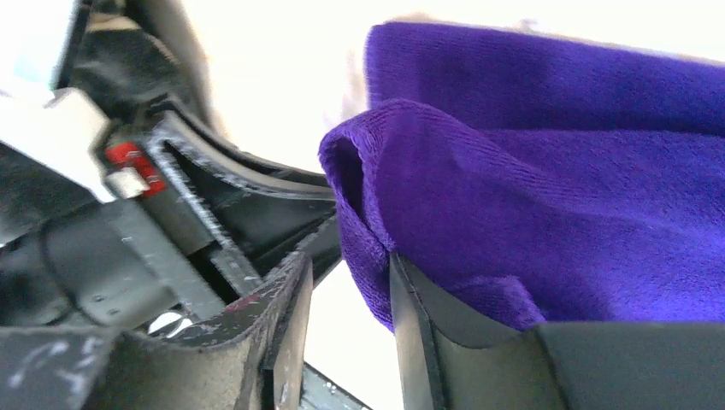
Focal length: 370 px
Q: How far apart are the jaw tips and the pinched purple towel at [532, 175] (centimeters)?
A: roughly 8 cm
